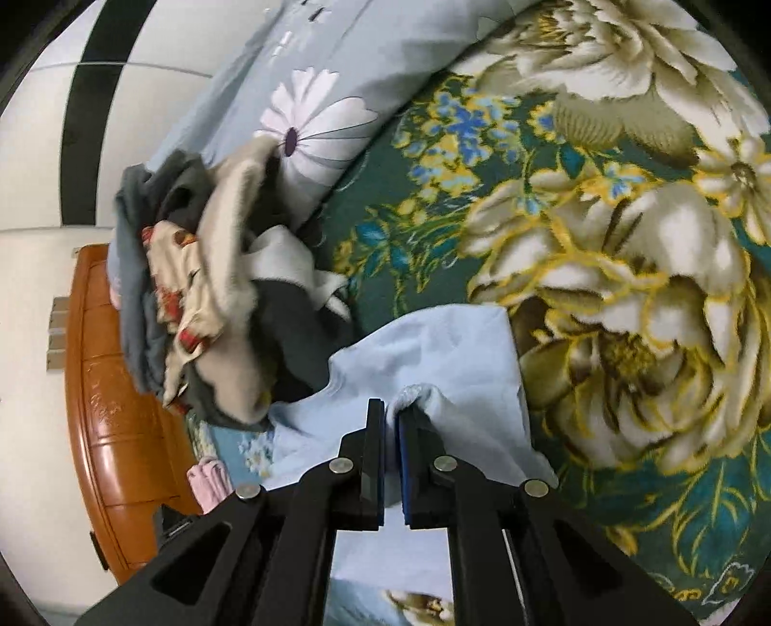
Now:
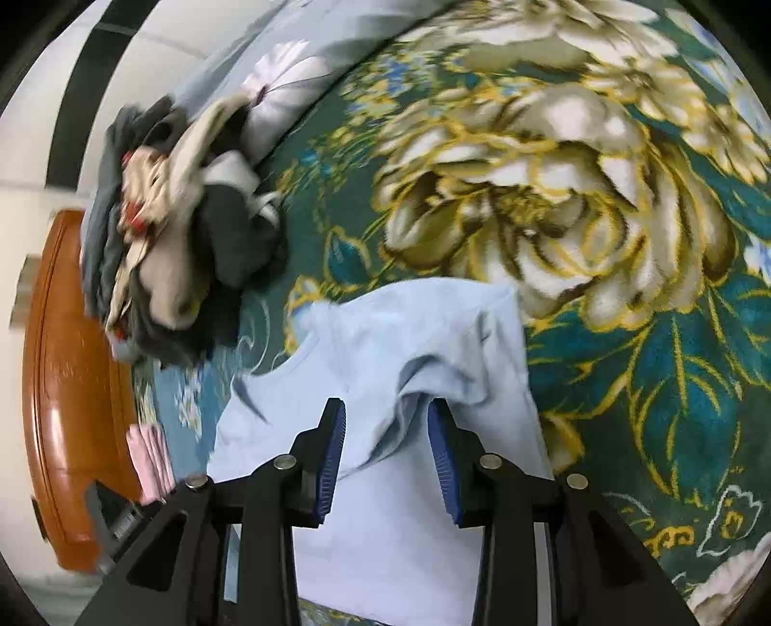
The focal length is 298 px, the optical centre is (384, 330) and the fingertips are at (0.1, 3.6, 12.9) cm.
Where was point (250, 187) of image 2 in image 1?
[309, 276]
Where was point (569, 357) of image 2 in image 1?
[640, 491]
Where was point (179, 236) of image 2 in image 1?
[240, 342]
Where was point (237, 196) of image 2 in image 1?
[297, 291]
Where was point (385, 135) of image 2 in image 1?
[472, 226]
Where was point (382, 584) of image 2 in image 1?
out of view
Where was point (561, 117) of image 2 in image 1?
[674, 238]
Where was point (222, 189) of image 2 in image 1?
[279, 286]
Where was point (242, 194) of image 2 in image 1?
[303, 288]
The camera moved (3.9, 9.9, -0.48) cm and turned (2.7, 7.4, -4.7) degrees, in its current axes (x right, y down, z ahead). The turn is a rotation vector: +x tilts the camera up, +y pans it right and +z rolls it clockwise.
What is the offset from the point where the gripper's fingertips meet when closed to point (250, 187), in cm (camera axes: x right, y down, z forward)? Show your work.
Match in image 1: (309, 276)
Lens distortion: too large to triangulate
Depth by eye: about 25.1 cm
Right of the camera: about -13.5 cm
Down from the camera: about -14.4 cm
From the fingertips = (right, down, depth) - fingertips = (-13.5, -14.4, 25.1) - (0.1, 3.6, 12.9) = (-13.6, -18.0, 12.2) cm
Between the fingers? no
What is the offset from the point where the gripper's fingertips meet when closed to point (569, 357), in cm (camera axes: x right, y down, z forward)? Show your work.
Match in image 1: (640, 491)
Lens distortion: too large to triangulate
Depth by eye: about 12.3 cm
Right of the camera: about 8.9 cm
Down from the camera: about 1.3 cm
From the fingertips = (right, down, depth) - fingertips = (8.9, 1.3, 12.3) - (0.1, 3.6, 12.9) = (8.8, -2.3, -0.6) cm
Between the fingers? no
